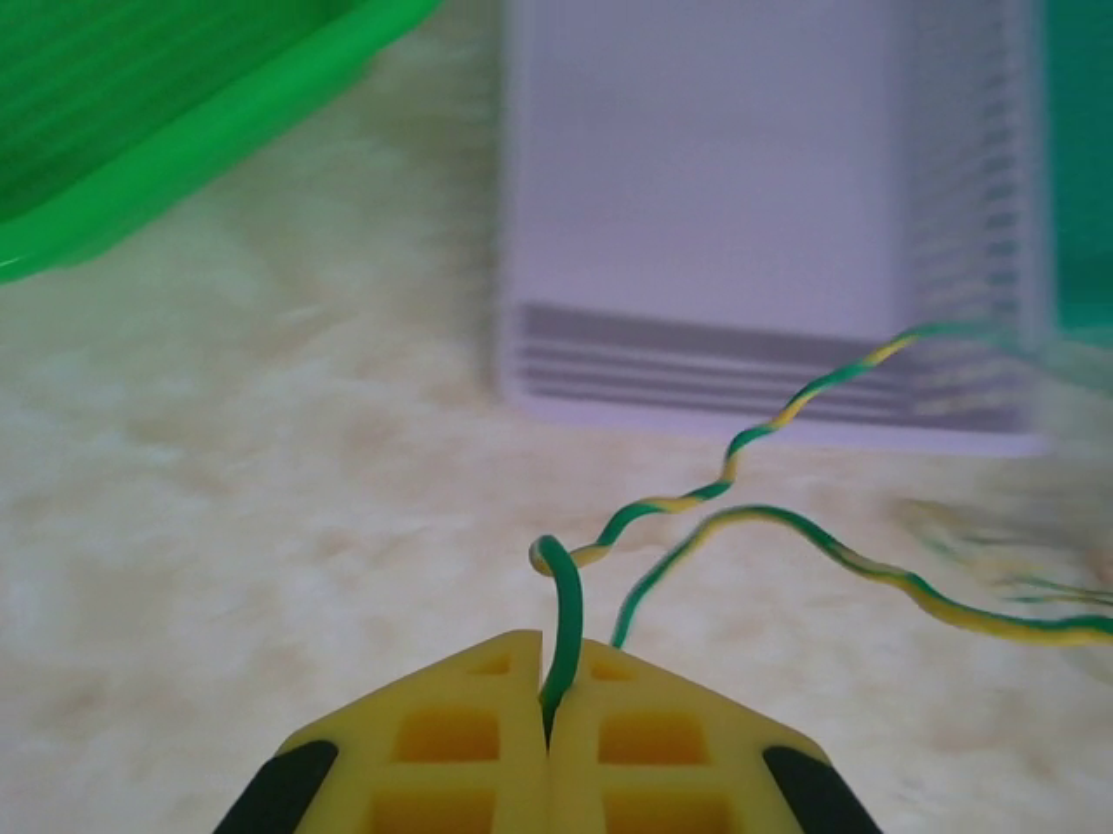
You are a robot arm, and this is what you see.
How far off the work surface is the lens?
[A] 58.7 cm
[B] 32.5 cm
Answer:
[B]
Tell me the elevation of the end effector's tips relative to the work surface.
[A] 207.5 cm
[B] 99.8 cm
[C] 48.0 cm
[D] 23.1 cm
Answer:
[D]
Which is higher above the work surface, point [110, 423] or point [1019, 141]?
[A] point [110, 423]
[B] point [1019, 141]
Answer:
[B]
